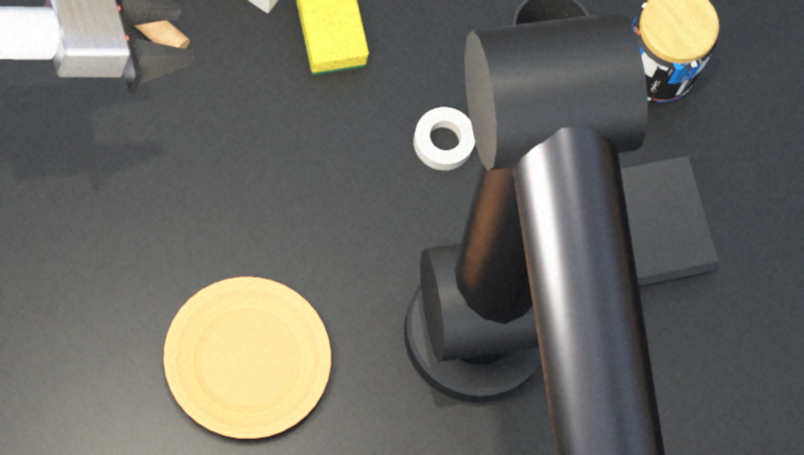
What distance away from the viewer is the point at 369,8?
2.18 m

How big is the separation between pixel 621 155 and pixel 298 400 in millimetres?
412

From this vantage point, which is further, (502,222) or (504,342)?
(504,342)

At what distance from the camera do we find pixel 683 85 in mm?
2140

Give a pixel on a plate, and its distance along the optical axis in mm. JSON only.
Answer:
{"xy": [246, 357], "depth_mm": 2050}

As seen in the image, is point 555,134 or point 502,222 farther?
point 502,222

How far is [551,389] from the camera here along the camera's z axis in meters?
1.58

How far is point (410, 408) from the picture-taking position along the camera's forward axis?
2.06m

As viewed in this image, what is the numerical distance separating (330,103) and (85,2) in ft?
1.25

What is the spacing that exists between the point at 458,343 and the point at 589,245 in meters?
0.38

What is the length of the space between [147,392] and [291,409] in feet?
0.45

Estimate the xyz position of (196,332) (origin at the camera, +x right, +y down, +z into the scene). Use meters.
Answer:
(-0.194, 0.099, 2.047)

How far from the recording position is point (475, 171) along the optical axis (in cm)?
213.6

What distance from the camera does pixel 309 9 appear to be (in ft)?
7.01

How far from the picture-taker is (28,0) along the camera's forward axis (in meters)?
2.15

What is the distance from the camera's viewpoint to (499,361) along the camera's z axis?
6.698 ft

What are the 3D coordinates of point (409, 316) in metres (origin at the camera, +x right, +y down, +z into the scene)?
(0.007, 0.084, 2.049)

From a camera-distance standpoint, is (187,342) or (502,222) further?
(187,342)
